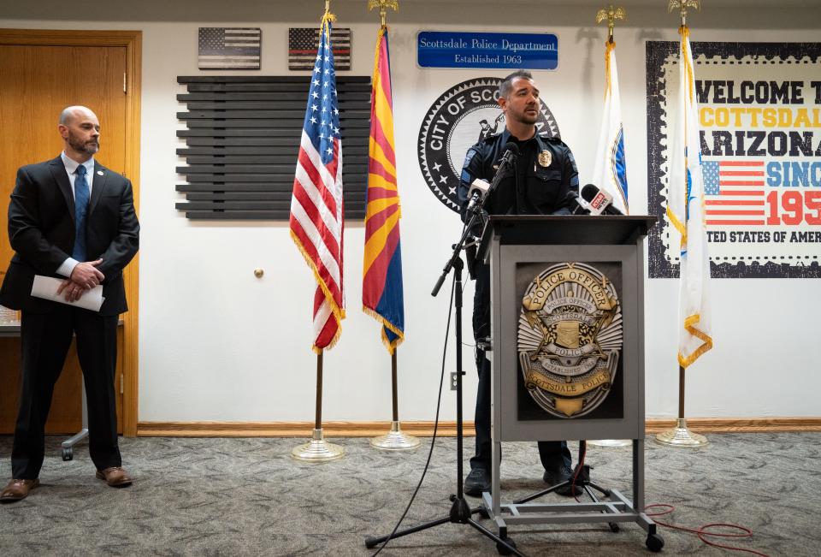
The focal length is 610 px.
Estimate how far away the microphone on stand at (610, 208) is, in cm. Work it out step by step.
Edge pixels: (586, 184), (617, 215)
Real size across the view: about 14.2 cm
Size in the image = sqrt((617 - 586)^2 + (215 - 184)^2) = 44 px
Distance from the camera = focal length * real size / size in the image = 610 * 14.2 / 44 = 196.9 cm
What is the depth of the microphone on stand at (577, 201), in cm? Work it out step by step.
Edge pixels: (568, 191), (588, 214)
Real size across the view: about 13.1 cm
Size in the image = sqrt((588 - 568)^2 + (214 - 191)^2) = 30 px
Distance from the camera = focal length * real size / size in the image = 610 * 13.1 / 30 = 266.4 cm
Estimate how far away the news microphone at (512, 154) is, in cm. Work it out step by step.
Edge pixels: (519, 144), (508, 164)
Real size across the view: about 7.1 cm
Size in the image = sqrt((519 - 508)^2 + (164 - 144)^2) = 23 px
Distance from the camera = focal length * real size / size in the image = 610 * 7.1 / 23 = 188.3 cm
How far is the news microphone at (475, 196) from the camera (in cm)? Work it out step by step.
Edge pixels: (481, 179), (470, 207)
Real size across the view: about 10.1 cm
Size in the image = sqrt((481 - 470)^2 + (207 - 179)^2) = 30 px
Distance from the camera = focal length * real size / size in the image = 610 * 10.1 / 30 = 205.4 cm
